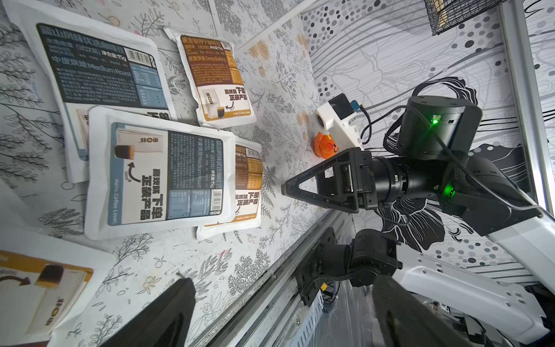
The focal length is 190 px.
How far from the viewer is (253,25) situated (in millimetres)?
387

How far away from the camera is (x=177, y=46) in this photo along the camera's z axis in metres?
0.238

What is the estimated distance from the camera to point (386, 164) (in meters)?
0.255

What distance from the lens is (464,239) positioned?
55.1cm

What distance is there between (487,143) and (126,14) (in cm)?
74.3

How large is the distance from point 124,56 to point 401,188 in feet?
1.085

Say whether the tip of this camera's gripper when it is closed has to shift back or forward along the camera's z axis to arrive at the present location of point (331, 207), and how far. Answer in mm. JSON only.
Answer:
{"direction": "forward", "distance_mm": 123}

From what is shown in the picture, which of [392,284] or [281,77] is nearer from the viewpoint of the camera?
[392,284]

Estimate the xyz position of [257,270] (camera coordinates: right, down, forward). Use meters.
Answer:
(-0.033, 0.131, 0.285)

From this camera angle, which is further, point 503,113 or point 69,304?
point 503,113

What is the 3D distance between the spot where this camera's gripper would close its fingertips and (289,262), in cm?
27.2

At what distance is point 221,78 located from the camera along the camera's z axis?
25.4 centimetres

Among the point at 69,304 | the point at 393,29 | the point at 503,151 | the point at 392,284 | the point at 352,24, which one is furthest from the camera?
the point at 352,24

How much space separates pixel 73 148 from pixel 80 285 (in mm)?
93

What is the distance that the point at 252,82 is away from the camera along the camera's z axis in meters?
0.350

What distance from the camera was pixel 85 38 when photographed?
157 millimetres

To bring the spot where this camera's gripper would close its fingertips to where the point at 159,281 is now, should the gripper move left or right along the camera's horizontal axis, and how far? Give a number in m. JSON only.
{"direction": "left", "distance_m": 0.113}

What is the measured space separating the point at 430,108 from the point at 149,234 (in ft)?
1.022

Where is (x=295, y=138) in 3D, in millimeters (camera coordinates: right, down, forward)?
(34, -78, 449)

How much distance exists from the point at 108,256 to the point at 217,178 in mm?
116

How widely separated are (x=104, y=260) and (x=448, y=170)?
0.366 meters

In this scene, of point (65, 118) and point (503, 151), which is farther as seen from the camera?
point (503, 151)

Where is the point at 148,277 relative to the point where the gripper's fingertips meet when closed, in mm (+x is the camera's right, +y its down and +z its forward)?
(-119, 36, 79)

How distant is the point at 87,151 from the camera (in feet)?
0.490

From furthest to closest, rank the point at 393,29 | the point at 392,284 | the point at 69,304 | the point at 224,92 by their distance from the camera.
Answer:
the point at 393,29
the point at 224,92
the point at 69,304
the point at 392,284

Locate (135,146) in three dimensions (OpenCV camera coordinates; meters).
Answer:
(-0.128, -0.023, 0.172)

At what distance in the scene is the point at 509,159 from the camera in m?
0.478
